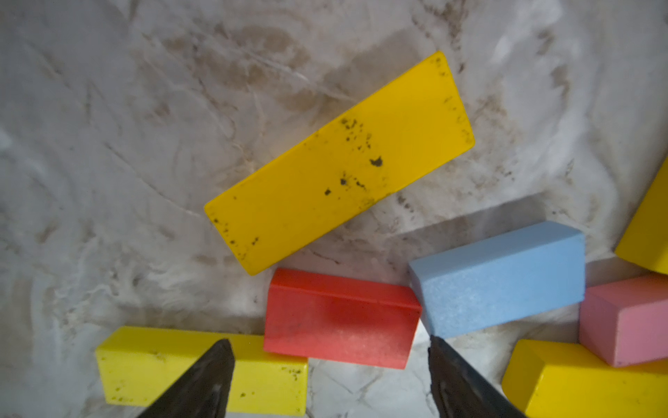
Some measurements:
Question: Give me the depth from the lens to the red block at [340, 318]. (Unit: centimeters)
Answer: approx. 9.5cm

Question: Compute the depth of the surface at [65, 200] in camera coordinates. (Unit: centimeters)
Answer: approx. 9.8cm

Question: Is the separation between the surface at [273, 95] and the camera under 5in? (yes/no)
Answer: yes

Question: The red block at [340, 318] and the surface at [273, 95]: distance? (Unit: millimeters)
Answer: approx. 85mm

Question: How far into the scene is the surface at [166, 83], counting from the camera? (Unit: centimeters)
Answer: approx. 8.7cm

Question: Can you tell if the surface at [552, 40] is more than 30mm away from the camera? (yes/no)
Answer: yes

